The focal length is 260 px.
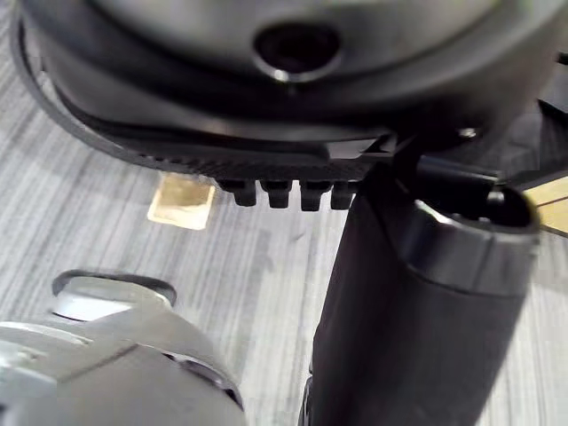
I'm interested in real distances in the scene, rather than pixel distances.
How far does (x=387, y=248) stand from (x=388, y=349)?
0.02 meters

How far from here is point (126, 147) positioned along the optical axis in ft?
0.20

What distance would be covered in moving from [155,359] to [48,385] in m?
0.06

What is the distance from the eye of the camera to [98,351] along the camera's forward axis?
0.382ft

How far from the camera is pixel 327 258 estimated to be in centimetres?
66.1

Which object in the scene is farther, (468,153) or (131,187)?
(131,187)

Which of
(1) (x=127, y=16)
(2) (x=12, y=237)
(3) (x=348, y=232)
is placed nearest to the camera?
(1) (x=127, y=16)

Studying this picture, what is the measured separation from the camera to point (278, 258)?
0.62 metres

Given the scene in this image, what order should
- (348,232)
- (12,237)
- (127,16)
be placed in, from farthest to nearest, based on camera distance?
(12,237), (348,232), (127,16)

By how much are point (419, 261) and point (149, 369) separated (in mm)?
138

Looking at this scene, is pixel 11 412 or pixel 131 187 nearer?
pixel 11 412

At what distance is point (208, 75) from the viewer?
0.151 ft

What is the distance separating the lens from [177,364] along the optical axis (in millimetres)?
154

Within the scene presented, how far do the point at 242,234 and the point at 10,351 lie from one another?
50.3 cm

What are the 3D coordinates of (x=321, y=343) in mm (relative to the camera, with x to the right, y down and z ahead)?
(7, 30, 68)

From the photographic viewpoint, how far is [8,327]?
5.47 inches

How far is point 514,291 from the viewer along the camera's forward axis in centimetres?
4.6

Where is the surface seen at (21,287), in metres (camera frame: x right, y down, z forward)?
(-0.501, 0.108, 0.476)

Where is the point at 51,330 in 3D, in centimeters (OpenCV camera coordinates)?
(-12.9, 5.4, 13.8)

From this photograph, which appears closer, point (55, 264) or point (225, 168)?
point (225, 168)

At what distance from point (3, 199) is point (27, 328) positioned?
560 mm

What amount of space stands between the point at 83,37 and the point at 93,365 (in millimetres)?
117

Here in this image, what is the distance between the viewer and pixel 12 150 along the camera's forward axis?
518 mm
